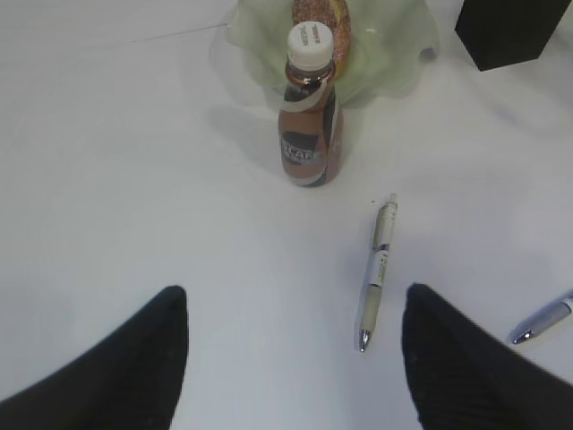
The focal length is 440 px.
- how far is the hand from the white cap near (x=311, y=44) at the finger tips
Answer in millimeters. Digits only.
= 226
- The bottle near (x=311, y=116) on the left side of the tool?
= No
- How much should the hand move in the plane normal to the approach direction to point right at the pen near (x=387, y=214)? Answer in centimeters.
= right 8.8, down 8.5
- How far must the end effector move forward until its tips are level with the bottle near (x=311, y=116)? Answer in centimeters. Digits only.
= 24.4
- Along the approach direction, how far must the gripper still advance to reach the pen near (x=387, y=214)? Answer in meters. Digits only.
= 0.273
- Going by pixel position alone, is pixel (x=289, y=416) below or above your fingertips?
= Below
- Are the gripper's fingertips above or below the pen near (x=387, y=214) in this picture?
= Below
